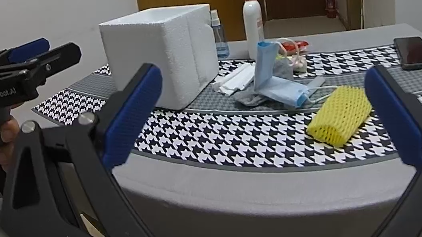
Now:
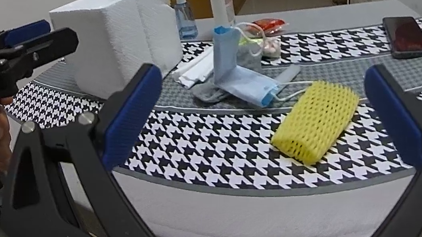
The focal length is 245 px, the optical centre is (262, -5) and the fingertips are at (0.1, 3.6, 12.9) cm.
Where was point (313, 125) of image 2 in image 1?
[340, 117]
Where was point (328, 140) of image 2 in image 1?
[352, 128]
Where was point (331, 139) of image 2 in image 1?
[354, 128]
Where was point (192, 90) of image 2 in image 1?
[234, 97]
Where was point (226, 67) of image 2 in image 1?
[264, 77]
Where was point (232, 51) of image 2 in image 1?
[269, 63]
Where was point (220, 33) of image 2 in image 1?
[262, 46]
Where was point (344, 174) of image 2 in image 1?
[367, 152]
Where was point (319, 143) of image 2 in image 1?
[346, 129]
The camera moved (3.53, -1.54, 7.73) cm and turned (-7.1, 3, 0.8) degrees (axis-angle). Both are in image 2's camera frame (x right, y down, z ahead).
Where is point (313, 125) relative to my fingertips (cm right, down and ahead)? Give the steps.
In image 1: (340, 117)
Lens distortion: large, but it mostly cancels out here
Corrected for the turn = (340, 117) rotated by (7.1, -3, -0.8) degrees = (324, 79)
Disparity in y = 79 - 125 = -46 px
Pixels from centre = 79 - (-5) = 84 px
Depth = (focal length · move down - pixels from centre · move ahead) / disparity = (245 · (-1.54) - 84 · 7.73) / (-46) = (-377.3 - 649.32) / (-46) = -1026.62 / (-46) = 22.3 cm
Right of the camera ≈ 5.3 cm
Down from the camera ≈ 13.3 cm
Offset = (right, down, depth) - fingertips = (5.3, 13.3, 22.3) - (0.1, 3.6, 12.9) = (5.2, 9.7, 9.4) cm
Would closing now pinch that exact spot? no
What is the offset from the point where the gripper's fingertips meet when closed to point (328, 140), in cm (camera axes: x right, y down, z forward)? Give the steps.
In image 1: (352, 128)
Lens distortion: large, but it mostly cancels out here
Corrected for the turn = (352, 128) rotated by (7.1, -3, -0.8) degrees = (335, 88)
Disparity in y = 88 - 140 = -52 px
Pixels from centre = 88 - (-5) = 93 px
Depth = (focal length · move down - pixels from centre · move ahead) / disparity = (245 · (-1.54) - 93 · 7.73) / (-52) = (-377.3 - 718.89) / (-52) = -1096.19 / (-52) = 21.1 cm
Right of the camera ≈ 6.7 cm
Down from the camera ≈ 14.7 cm
Offset = (right, down, depth) - fingertips = (6.7, 14.7, 21.1) - (0.1, 3.6, 12.9) = (6.6, 11.1, 8.2) cm
Would closing now pinch that exact spot? no
